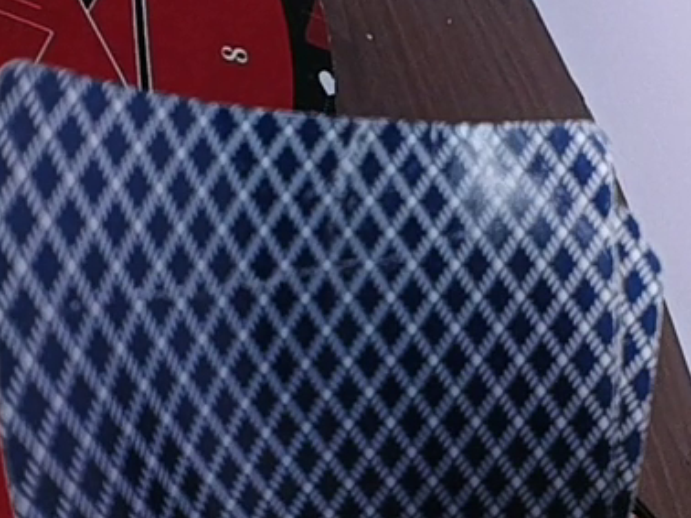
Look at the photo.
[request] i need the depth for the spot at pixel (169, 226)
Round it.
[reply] 2 in
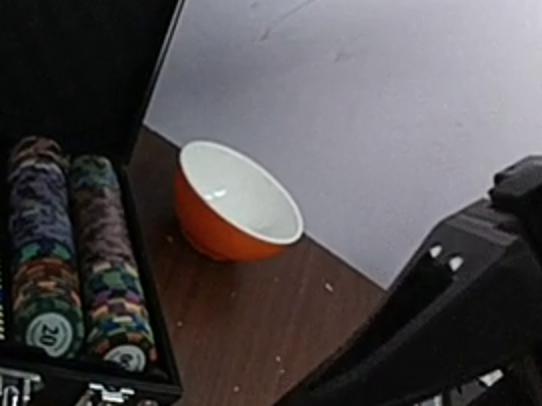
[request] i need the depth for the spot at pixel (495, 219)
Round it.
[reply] 6 in
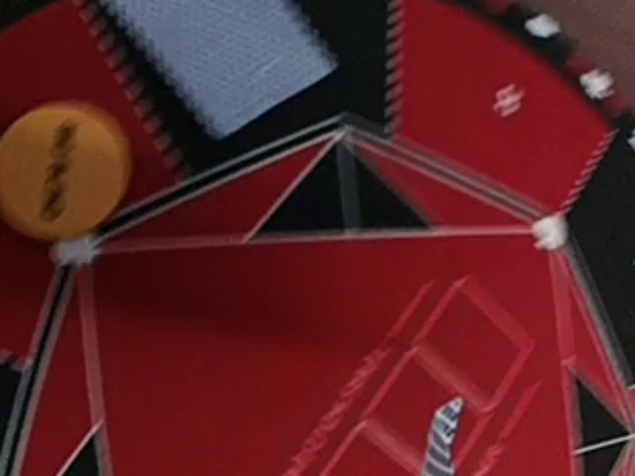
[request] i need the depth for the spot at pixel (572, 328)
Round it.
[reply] 12 in
